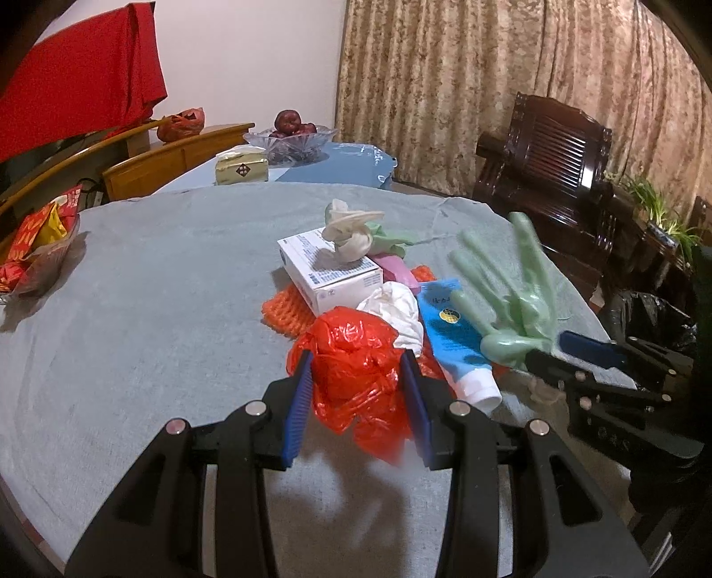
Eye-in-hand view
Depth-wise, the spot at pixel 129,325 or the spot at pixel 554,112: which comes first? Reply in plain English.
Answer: The spot at pixel 129,325 is nearer.
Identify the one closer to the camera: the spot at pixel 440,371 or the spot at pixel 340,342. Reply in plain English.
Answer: Going with the spot at pixel 340,342.
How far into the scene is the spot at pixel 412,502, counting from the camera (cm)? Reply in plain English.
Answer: The camera is 12.5 cm from the spot at pixel 412,502.
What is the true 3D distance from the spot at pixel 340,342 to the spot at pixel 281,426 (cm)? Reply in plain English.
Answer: 5.4 cm or so.
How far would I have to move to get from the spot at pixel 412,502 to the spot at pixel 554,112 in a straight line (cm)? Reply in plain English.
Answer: Roughly 202.6 cm.
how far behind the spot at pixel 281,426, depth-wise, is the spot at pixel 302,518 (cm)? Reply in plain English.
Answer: The spot at pixel 302,518 is 4.3 cm farther back.
